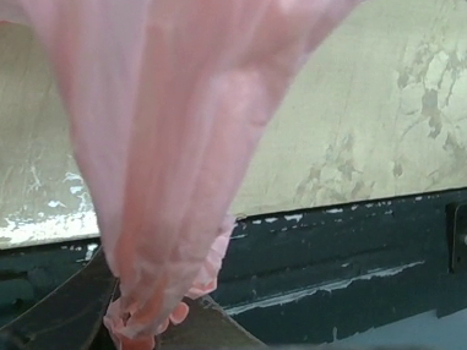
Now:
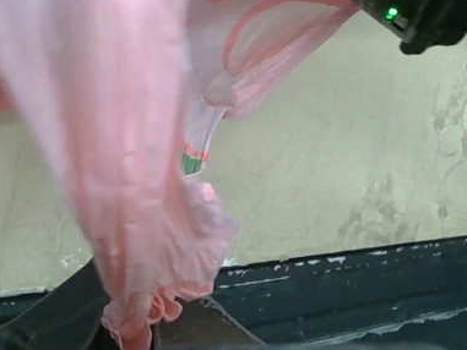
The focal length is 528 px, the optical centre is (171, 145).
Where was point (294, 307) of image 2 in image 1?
[249, 266]
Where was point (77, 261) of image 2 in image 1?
[23, 219]
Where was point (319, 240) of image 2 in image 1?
[278, 197]
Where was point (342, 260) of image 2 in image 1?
[299, 217]
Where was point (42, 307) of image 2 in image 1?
on the gripper
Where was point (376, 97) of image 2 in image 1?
[346, 50]
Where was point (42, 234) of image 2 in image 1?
out of view
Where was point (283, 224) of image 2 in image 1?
[243, 181]
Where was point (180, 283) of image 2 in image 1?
on the gripper
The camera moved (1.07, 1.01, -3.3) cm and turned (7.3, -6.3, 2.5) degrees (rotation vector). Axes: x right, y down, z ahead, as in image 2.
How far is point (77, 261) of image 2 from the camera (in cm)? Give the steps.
In image 1: (23, 219)
Lens distortion: small
Corrected for the turn = (23, 219) rotated by (-7.3, 6.3, -2.5) degrees = (86, 292)
Shift in y = 292 − 261 = 31 px
Pixels from centre = 292 − 145 = 147 px
Depth = (focal length × move down − pixels from centre × move ahead) ÷ shift = (528 × 1.01 − 147 × (-3.3)) ÷ 31 = (533.28 − (-485.1)) ÷ 31 = 1018.38 ÷ 31 = 32.9 cm
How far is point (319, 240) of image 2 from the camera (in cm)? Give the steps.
In image 1: (278, 197)
Lens distortion: small
Corrected for the turn = (278, 197) rotated by (-7.3, 6.3, -2.5) degrees = (347, 263)
Shift in x = 347 − 319 = 28 px
Pixels from centre = 347 − 171 = 176 px
Depth = (focal length × move right − pixels from centre × move ahead) ÷ shift = (528 × 1.07 − 176 × (-3.3)) ÷ 28 = (564.96 − (-580.8)) ÷ 28 = 1145.76 ÷ 28 = 40.9 cm
